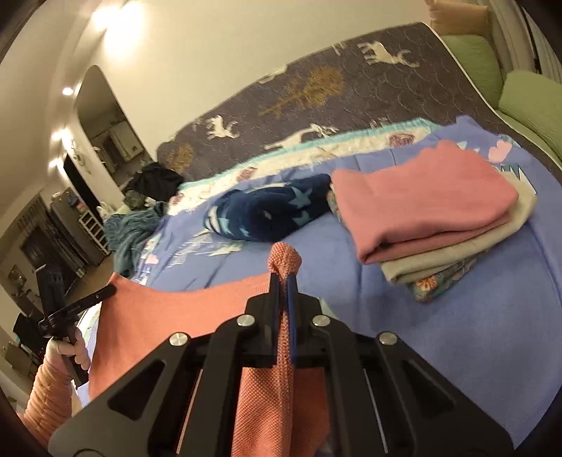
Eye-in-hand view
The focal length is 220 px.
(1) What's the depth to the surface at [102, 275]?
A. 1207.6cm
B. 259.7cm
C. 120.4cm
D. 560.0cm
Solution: B
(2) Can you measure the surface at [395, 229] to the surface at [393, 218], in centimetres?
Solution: 1.4cm
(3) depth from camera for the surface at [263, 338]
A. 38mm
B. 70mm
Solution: B
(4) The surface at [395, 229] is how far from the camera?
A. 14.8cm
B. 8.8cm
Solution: A
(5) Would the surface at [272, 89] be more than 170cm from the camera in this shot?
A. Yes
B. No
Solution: B
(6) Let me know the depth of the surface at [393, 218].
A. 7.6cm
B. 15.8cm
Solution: B
